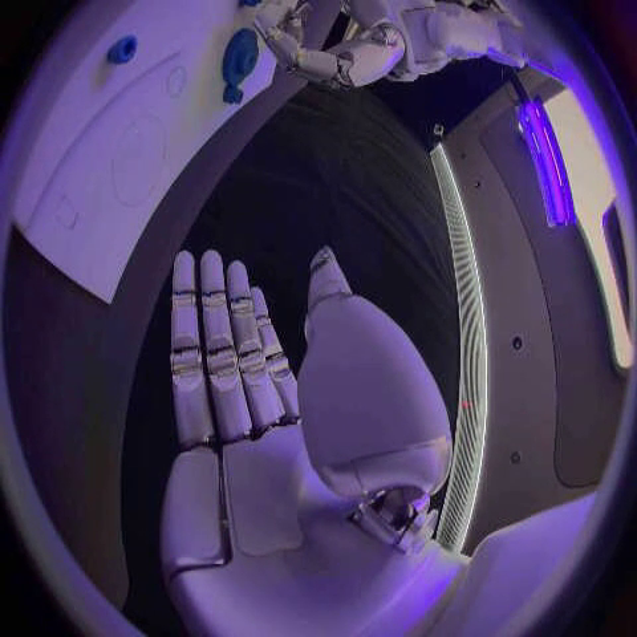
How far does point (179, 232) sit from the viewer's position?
198 millimetres

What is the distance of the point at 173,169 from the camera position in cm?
12.9
